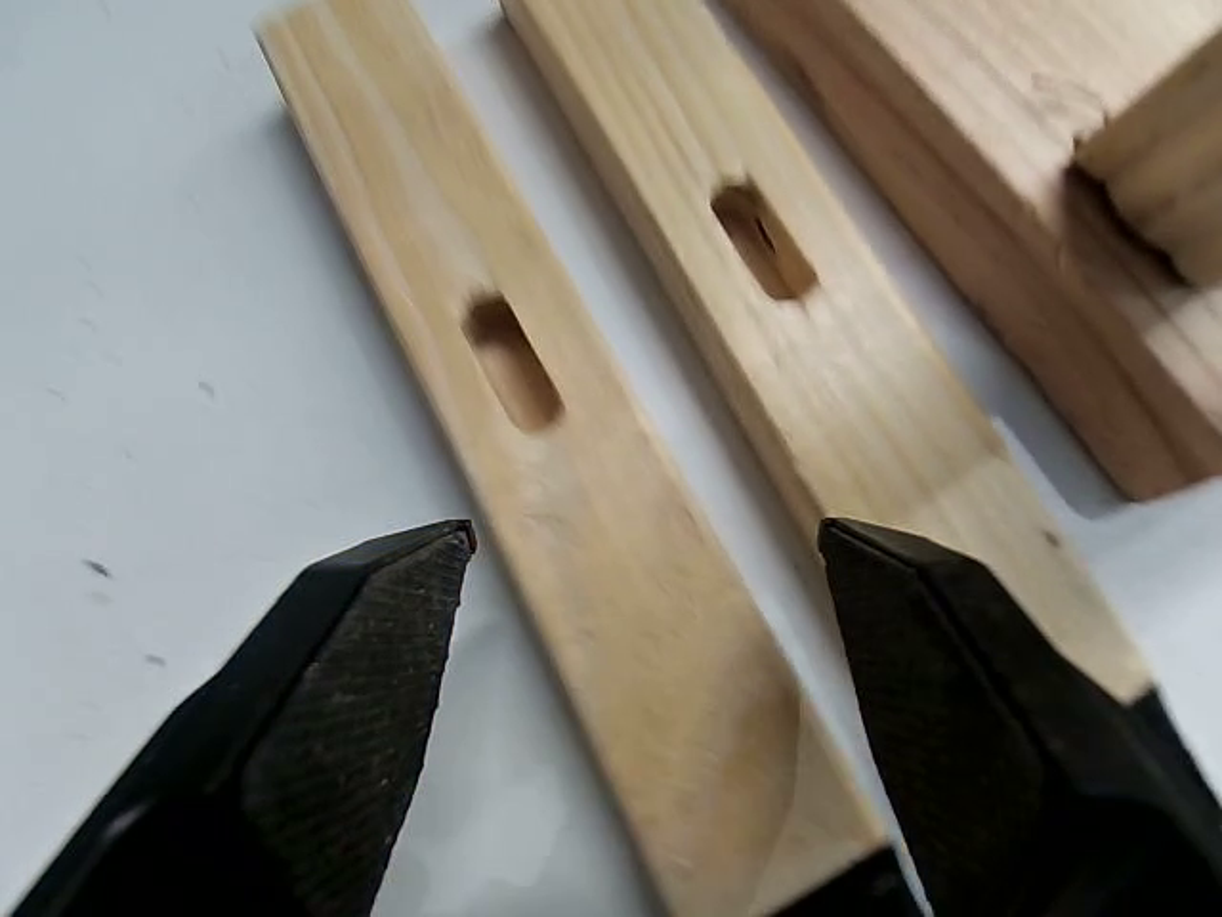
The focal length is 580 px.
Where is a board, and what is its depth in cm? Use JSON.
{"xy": [745, 810], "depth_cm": 9.1}
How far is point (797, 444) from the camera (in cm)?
11.0
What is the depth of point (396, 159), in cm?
12.4
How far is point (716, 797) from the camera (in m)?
0.09
